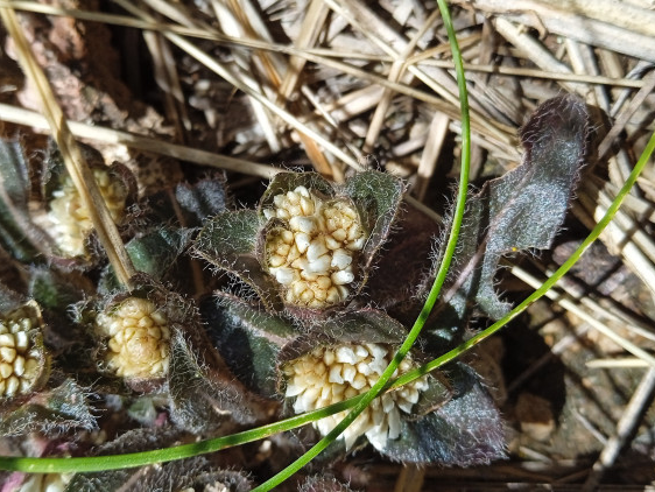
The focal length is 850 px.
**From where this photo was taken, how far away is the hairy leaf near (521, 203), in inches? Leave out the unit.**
4.3

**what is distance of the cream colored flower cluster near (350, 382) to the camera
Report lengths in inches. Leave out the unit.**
4.1

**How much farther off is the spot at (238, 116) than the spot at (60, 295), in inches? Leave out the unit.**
0.8

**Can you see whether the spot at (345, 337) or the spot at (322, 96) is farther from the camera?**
spot at (322, 96)

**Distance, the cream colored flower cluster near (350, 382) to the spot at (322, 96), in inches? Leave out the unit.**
1.9

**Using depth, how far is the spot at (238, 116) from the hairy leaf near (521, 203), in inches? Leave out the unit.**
1.9

